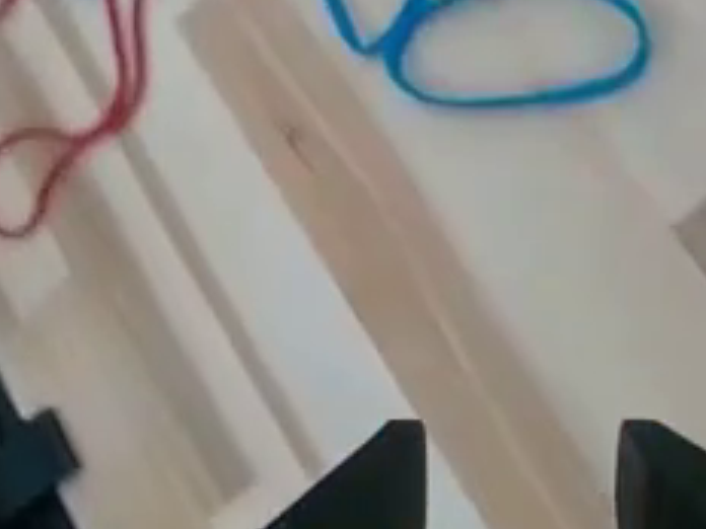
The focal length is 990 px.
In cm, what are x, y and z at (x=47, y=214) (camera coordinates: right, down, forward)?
(-10.9, -1.8, 36.4)

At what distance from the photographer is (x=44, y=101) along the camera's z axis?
364 mm

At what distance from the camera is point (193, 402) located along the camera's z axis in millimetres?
329

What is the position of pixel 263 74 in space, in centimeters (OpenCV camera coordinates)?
(-2.7, -5.9, 31.3)

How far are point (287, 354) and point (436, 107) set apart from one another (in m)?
0.089

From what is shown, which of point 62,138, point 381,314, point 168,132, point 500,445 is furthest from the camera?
point 62,138

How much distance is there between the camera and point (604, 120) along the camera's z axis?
254 mm

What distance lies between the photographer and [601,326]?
255mm

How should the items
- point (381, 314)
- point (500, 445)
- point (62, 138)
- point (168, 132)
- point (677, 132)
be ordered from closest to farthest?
1. point (677, 132)
2. point (500, 445)
3. point (381, 314)
4. point (168, 132)
5. point (62, 138)

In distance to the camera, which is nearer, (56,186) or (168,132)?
(168,132)

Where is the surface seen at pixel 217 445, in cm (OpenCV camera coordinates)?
(-4.3, 5.9, 32.3)

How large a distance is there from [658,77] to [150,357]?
0.621 feet

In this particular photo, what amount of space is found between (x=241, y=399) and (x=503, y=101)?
12.6 cm

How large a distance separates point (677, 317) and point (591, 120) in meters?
0.056

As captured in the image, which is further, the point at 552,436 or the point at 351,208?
the point at 351,208

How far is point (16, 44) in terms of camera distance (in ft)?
1.219

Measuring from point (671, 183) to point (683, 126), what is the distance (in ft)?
0.048

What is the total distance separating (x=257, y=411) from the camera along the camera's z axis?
1.033 feet

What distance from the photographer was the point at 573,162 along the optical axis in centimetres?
25.9

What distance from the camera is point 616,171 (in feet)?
0.828

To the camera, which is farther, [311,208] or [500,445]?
[311,208]

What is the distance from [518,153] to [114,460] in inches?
7.09

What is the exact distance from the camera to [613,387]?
0.830 ft
